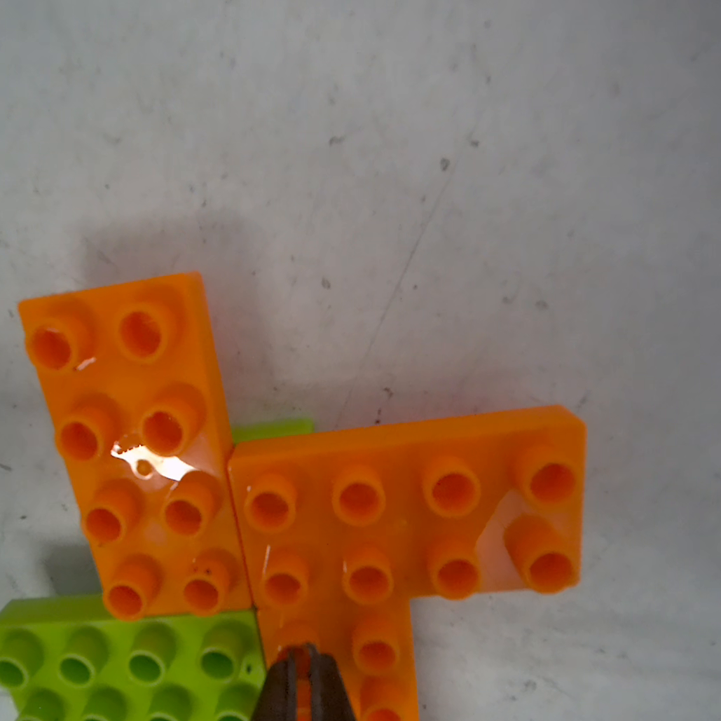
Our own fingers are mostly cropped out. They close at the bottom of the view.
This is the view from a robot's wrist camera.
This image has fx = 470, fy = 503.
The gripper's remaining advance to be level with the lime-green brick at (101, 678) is 0.8 cm.
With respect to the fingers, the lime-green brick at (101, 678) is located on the left.
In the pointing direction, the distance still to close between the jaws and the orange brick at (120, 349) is 1.5 cm.
